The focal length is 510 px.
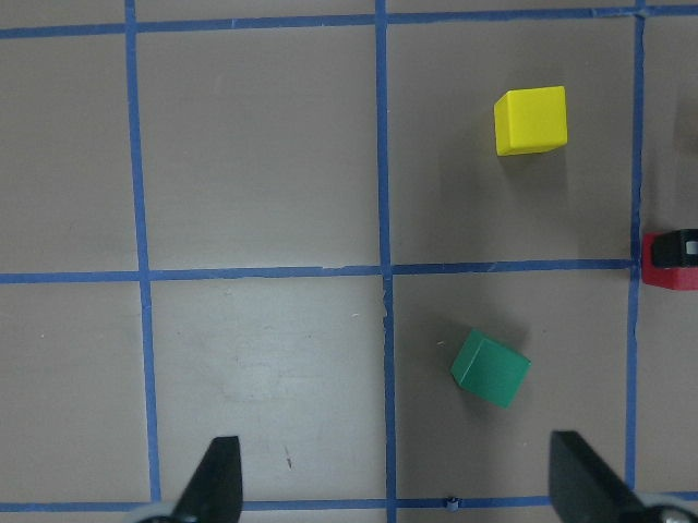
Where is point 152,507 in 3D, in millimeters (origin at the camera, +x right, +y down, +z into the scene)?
(-205, 251, 519)

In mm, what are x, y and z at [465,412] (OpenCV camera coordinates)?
(113, 149, 506)

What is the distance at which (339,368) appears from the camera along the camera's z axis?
0.505 m

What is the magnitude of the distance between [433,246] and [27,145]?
1.344 feet

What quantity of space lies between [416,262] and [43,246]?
0.370 m

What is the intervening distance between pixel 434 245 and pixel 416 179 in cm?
6.7

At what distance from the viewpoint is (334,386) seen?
0.506m

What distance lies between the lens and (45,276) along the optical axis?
19.82 inches

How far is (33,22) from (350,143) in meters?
0.328

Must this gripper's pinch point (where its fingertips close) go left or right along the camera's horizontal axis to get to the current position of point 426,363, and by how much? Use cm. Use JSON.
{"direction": "right", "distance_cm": 6.2}

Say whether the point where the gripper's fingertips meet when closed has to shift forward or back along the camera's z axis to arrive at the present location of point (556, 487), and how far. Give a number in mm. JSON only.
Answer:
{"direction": "back", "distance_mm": 20}

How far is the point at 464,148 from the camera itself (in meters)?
0.487

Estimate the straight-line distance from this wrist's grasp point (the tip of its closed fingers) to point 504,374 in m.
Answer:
0.319

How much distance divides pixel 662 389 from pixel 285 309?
0.383 meters

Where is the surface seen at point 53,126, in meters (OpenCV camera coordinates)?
(-0.291, -0.134, 0.493)

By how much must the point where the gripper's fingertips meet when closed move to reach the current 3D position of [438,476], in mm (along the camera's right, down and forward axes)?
(76, 158, 351)

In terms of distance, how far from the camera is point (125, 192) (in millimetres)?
496

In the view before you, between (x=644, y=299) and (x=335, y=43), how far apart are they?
0.389 m

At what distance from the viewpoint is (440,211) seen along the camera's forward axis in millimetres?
492

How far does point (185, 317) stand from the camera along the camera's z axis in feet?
1.654

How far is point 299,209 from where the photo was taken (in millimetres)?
494

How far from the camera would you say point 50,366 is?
0.510 m
